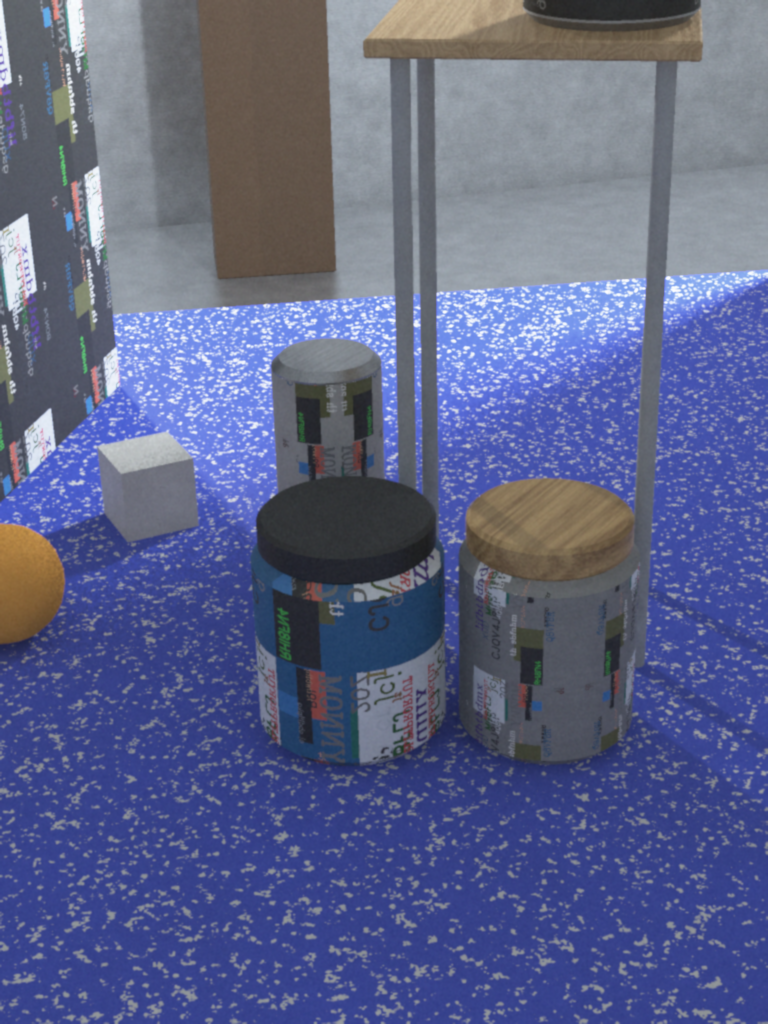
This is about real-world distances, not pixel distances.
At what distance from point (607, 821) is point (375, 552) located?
146 millimetres

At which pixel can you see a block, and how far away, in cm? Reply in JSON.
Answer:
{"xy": [148, 486], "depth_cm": 90.9}

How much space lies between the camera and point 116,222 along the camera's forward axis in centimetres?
395.7

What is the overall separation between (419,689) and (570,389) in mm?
430

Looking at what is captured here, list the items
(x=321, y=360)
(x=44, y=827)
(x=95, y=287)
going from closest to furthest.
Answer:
(x=44, y=827) < (x=321, y=360) < (x=95, y=287)

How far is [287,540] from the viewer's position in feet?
2.253

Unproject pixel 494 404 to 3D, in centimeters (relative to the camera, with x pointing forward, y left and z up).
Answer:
(108.0, -7.1, 6.9)

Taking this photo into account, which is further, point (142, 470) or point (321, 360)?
point (142, 470)

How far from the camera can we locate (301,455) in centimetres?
79.2

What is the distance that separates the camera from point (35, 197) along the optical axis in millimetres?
973

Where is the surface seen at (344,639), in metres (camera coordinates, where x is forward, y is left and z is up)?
(0.688, 0.016, -0.052)

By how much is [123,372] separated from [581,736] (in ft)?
1.778

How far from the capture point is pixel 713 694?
0.768 m

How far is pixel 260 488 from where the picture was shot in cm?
97.5

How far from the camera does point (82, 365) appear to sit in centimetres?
105.9

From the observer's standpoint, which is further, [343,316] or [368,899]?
[343,316]

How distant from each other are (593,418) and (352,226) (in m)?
2.976

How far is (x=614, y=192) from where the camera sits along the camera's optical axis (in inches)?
164.15
